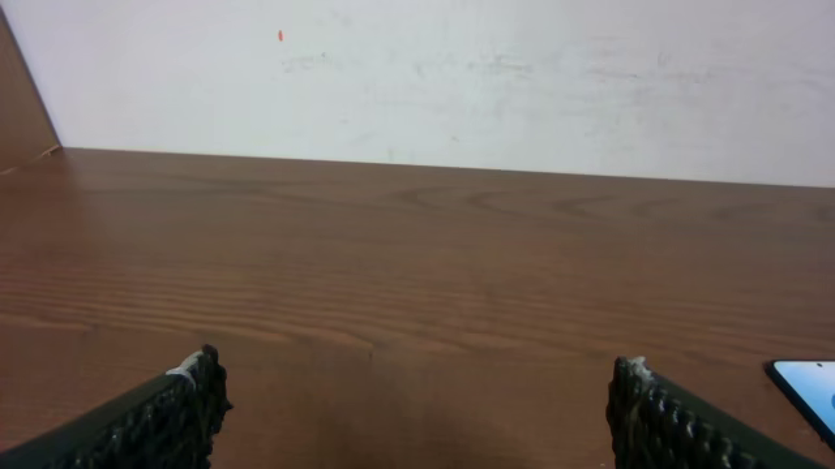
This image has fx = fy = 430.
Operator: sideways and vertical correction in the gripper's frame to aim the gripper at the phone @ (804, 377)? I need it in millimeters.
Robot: right: 271; down: 149
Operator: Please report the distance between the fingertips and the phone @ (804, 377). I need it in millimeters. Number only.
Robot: 345
